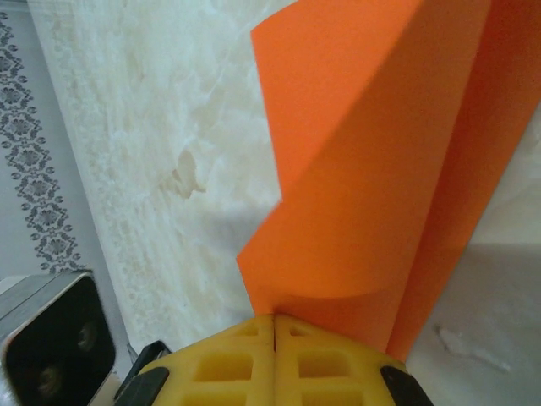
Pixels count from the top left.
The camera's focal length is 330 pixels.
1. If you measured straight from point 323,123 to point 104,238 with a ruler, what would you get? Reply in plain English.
distance from point 323,123 to point 104,238 is roughly 55.9cm
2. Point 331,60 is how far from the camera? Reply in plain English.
The distance from the camera to point 331,60 is 8.6cm.
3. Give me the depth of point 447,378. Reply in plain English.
The camera is separated from point 447,378 by 8.9cm.
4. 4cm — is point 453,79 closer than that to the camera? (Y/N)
N
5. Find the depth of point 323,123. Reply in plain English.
The estimated depth of point 323,123 from the camera is 9.2cm.
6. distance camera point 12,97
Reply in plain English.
Point 12,97 has a depth from the camera of 61.4cm.
